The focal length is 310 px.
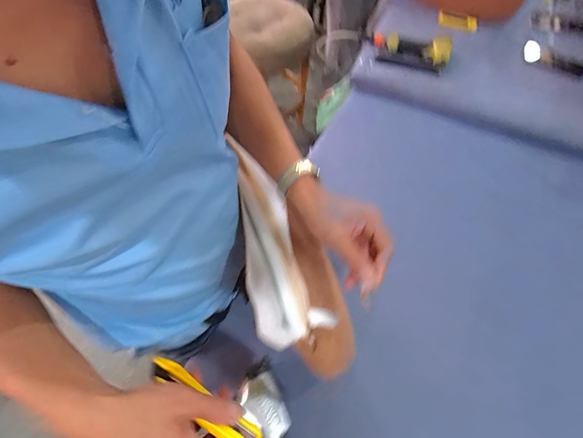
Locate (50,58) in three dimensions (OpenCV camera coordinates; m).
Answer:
(-0.128, -0.085, 0.165)

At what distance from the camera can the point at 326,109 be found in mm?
1205

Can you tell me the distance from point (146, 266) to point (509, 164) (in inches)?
32.55

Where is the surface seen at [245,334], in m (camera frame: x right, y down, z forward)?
(-0.080, 0.199, 0.536)

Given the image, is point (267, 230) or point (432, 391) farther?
point (432, 391)

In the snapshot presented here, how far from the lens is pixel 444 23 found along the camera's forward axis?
1.025 metres

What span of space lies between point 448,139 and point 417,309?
455mm

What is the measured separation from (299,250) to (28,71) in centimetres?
30.3

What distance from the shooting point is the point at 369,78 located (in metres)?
0.889

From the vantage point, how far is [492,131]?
2.581 feet

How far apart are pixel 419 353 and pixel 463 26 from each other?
103.1 cm

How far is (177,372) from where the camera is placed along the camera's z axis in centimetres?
32.9

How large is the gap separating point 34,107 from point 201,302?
0.976 ft

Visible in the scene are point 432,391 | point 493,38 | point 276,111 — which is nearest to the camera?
point 276,111

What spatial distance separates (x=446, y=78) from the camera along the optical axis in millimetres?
910

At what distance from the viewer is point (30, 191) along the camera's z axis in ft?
0.569

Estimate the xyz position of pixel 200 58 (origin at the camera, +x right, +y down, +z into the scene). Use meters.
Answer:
(-0.068, -0.121, 0.235)

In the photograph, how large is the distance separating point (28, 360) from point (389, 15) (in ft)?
4.408

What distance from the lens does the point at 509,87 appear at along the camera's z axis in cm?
87.6

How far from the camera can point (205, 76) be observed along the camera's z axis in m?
0.244

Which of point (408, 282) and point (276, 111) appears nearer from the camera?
point (276, 111)

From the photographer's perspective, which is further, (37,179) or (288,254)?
(288,254)

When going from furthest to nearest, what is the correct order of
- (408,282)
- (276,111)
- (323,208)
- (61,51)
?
(408,282), (276,111), (323,208), (61,51)
